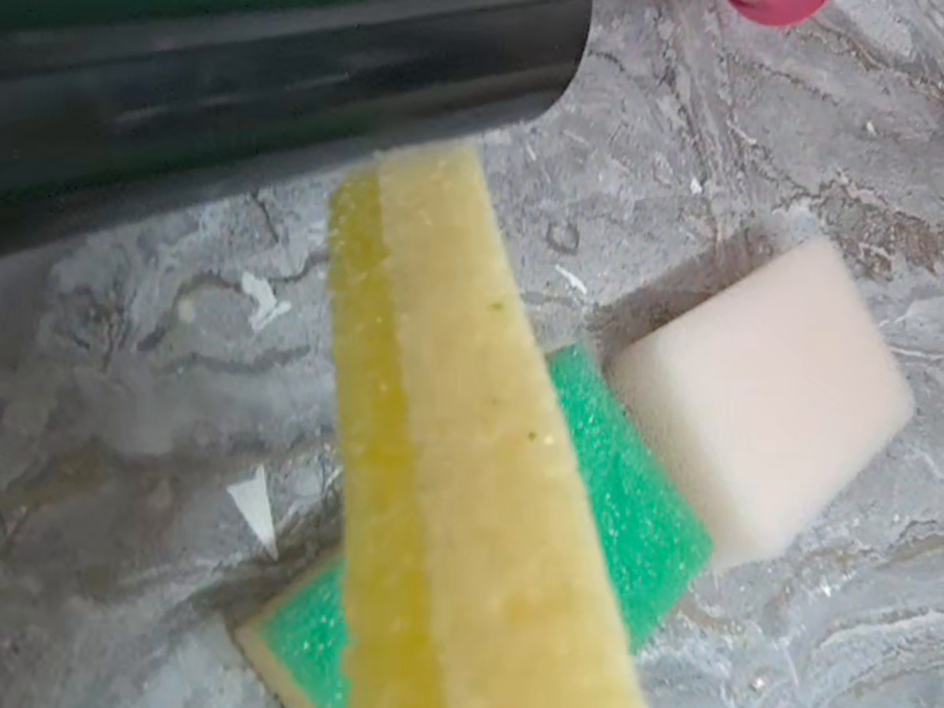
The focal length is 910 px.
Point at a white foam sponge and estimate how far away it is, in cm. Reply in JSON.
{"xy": [769, 401], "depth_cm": 27.9}
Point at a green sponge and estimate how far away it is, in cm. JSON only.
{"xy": [652, 529], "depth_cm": 24.3}
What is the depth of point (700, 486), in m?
0.262
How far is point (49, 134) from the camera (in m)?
0.144
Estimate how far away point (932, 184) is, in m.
0.440
